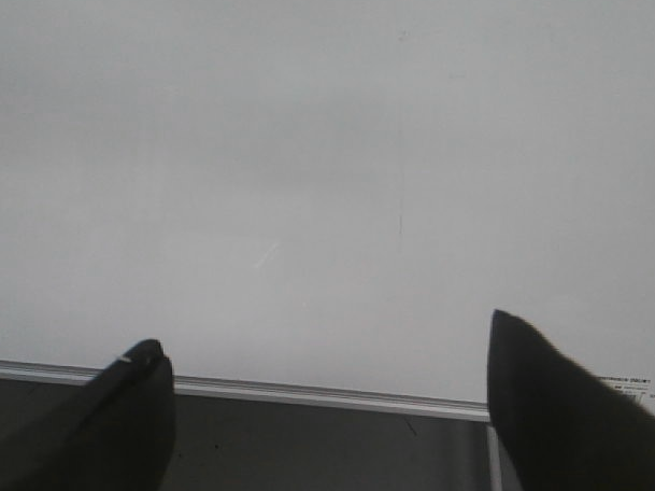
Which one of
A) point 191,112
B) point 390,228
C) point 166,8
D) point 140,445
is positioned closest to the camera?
point 140,445

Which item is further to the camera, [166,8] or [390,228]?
[390,228]

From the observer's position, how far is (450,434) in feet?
3.586

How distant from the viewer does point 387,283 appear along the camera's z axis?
1.203 feet

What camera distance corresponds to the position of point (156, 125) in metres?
0.318

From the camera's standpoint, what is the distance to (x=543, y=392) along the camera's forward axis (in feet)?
0.301

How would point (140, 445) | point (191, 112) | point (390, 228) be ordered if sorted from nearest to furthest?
point (140, 445) → point (191, 112) → point (390, 228)

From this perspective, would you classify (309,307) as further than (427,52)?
Yes

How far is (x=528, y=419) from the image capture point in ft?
0.322

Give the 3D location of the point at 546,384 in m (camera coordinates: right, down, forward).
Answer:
(0.037, 0.023, 0.090)

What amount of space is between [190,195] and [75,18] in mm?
117

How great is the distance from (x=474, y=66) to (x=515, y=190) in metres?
0.082

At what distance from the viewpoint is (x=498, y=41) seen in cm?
28.7

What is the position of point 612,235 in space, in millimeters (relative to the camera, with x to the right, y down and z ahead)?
(182, -7, 342)

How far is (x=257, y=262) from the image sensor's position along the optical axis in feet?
1.191

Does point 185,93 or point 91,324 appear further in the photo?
point 91,324

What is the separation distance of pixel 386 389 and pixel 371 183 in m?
0.173

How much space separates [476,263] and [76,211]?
0.877ft

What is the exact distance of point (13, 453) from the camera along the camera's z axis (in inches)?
2.87

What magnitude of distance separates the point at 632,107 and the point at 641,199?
6.1cm

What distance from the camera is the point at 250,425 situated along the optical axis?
107.7 cm

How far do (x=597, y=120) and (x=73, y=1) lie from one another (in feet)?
0.983

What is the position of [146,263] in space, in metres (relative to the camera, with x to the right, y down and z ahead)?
(-0.125, 0.012, 0.367)
